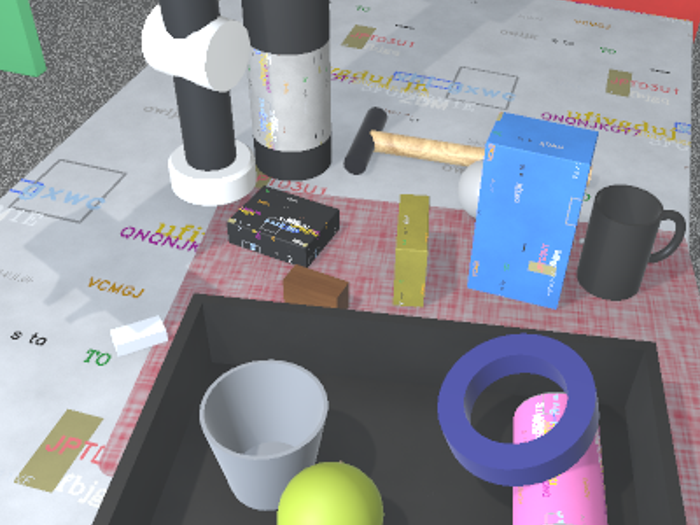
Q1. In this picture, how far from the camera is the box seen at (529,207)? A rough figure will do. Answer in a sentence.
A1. The camera is separated from the box seen at (529,207) by 0.72 metres.

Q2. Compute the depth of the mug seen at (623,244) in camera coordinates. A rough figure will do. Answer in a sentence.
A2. The depth at the mug seen at (623,244) is 0.75 metres.

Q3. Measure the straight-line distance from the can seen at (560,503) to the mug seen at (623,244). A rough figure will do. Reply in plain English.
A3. Straight-line distance, the can seen at (560,503) to the mug seen at (623,244): 0.29 metres.

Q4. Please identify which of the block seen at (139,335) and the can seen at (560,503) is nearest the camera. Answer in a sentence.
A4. Between the block seen at (139,335) and the can seen at (560,503), the lens is nearest to the can.

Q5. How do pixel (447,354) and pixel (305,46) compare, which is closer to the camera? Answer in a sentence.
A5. In the depth comparison of pixel (447,354) and pixel (305,46), the closer one is pixel (447,354).

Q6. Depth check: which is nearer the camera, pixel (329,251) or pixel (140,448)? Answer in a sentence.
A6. Between pixel (329,251) and pixel (140,448), the one closer to the camera is pixel (140,448).

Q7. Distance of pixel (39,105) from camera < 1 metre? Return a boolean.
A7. False

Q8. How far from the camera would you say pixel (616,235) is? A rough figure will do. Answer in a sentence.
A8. Judging by eye, pixel (616,235) is 0.74 metres from the camera.

